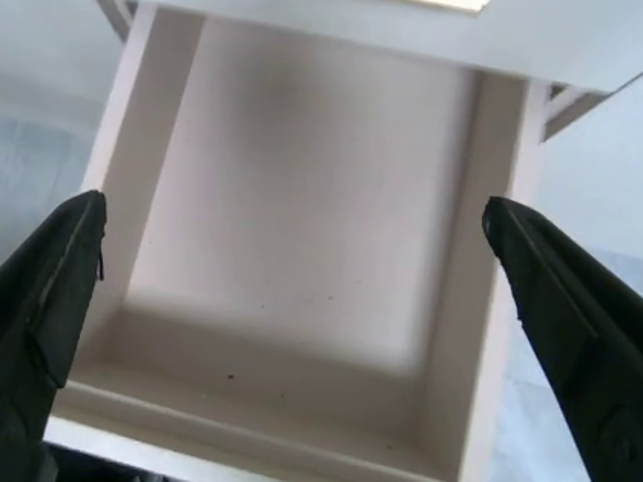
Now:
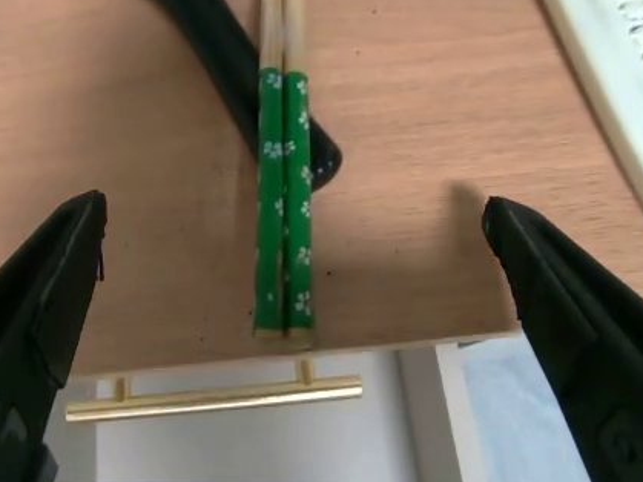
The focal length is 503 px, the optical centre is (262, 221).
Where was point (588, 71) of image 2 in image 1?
out of view
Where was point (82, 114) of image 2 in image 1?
out of view
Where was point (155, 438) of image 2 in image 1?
[219, 140]
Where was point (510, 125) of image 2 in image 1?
out of view
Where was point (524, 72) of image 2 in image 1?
out of view
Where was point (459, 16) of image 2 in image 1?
out of view
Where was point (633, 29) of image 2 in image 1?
out of view
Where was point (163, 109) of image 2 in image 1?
out of view
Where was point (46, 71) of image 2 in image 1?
out of view
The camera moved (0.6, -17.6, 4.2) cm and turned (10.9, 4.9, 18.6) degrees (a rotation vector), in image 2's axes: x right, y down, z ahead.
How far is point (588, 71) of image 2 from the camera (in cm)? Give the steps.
In image 1: out of view, so can't triangulate
Depth ≈ 15.5 cm
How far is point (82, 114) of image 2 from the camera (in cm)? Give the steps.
In image 1: out of view, so can't triangulate
Depth ≈ 16.4 cm
